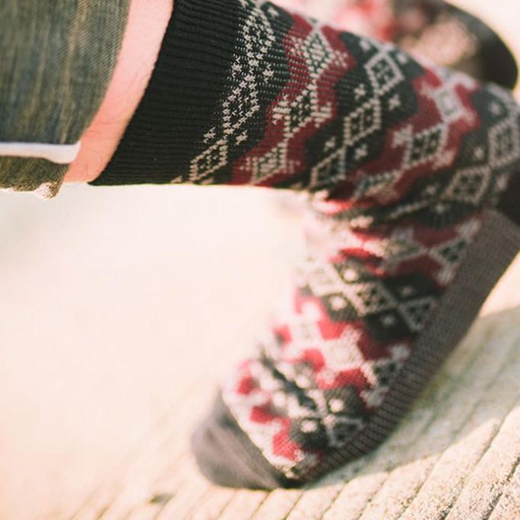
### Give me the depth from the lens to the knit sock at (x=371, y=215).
0.514m

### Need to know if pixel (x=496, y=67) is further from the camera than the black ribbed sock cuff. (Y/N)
Y

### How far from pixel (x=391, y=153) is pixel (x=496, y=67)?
0.198m

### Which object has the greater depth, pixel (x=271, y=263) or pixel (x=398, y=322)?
pixel (x=271, y=263)

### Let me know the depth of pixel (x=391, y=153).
0.488m

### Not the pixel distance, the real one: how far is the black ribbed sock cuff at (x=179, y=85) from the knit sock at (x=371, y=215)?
0.151m

